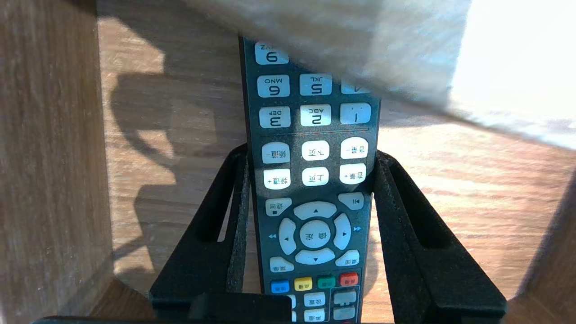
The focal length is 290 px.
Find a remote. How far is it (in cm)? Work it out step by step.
Position in the image: (315, 211)
Edges: (252, 183), (372, 174)
Span in the image = √((372 − 252)² + (183 − 174)²) = 120 px
True span ≈ 5.0 cm
Depth = focal length × true span ÷ span in the image = 290 × 5.0 ÷ 120 = 12.1 cm
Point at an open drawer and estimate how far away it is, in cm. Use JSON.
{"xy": [44, 179], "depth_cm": 9.6}
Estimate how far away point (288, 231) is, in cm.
12.6
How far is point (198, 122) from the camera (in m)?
0.14
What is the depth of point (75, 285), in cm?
12.0
